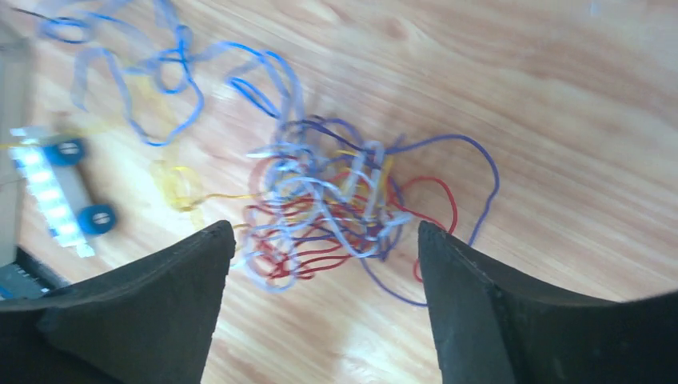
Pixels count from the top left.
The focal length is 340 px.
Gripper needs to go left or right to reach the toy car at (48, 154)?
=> left
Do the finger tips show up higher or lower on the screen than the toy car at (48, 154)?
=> lower
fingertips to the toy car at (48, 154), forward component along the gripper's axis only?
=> 11.7 cm
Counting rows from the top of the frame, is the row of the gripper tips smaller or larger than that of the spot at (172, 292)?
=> smaller
